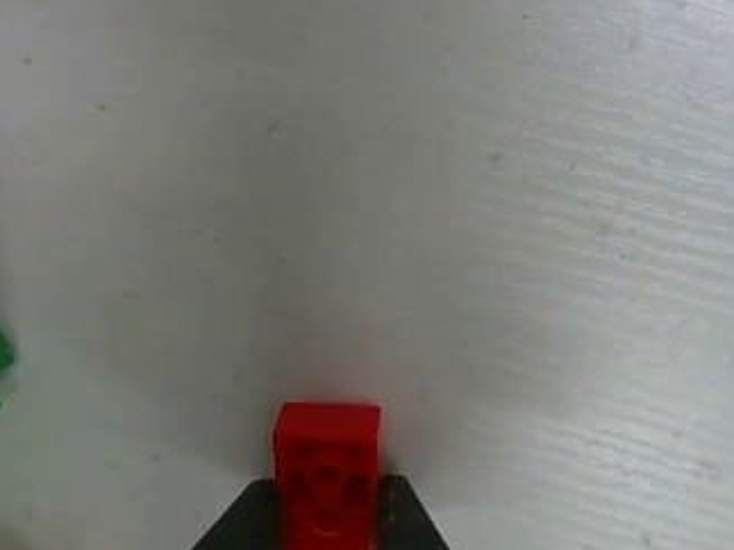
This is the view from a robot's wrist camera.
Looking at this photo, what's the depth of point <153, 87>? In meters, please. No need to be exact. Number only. 0.13
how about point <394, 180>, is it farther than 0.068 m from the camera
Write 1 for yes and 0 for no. 1
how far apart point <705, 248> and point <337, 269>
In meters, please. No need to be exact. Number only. 0.05
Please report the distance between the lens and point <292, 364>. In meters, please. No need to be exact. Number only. 0.14
